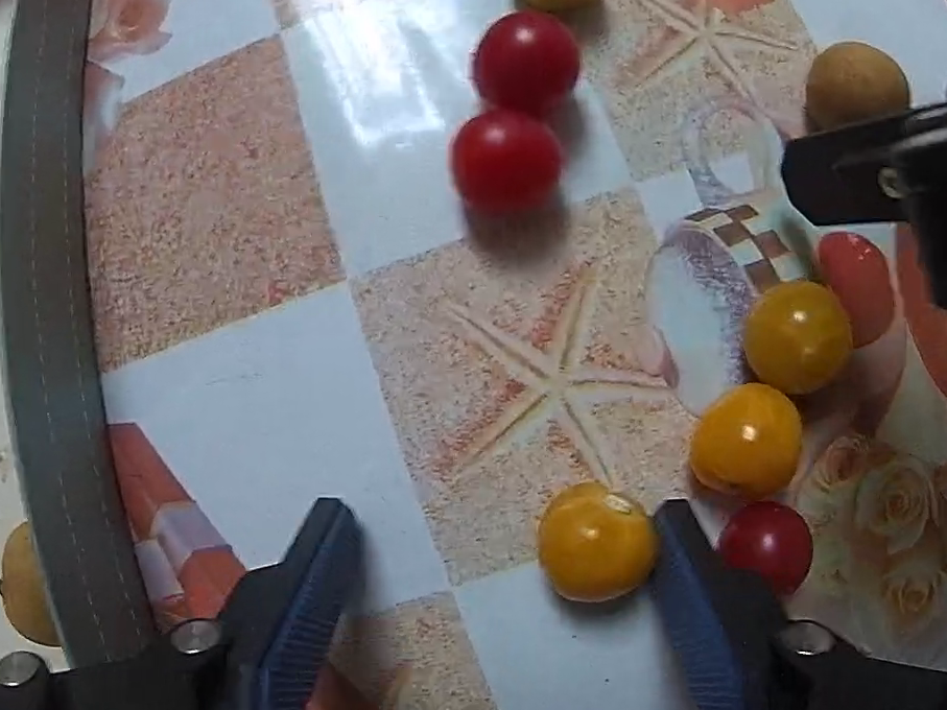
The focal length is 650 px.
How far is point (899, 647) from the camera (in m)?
0.119
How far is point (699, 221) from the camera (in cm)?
13.0
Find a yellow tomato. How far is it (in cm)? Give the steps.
Location: (597, 544)
Edges: (539, 541), (657, 541)
Size in pixels = 657 - 539 = 118 px
True size ~ 2.1 cm
Depth = focal length * true size / size in pixels = 650 * 2.1 / 118 = 11.6 cm
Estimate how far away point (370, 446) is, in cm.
12.4
